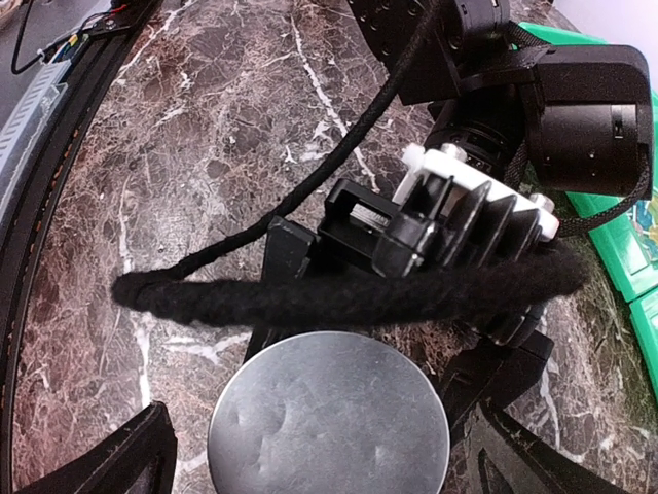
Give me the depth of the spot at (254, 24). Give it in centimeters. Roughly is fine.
approximately 33 centimeters
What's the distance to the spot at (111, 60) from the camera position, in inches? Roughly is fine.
approximately 12 inches
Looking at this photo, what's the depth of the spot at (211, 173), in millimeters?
approximately 231 millimeters
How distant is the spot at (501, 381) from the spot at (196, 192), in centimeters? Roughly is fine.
approximately 21 centimeters
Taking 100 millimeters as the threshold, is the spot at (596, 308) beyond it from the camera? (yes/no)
yes
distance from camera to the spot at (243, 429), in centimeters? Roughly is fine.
approximately 10 centimeters
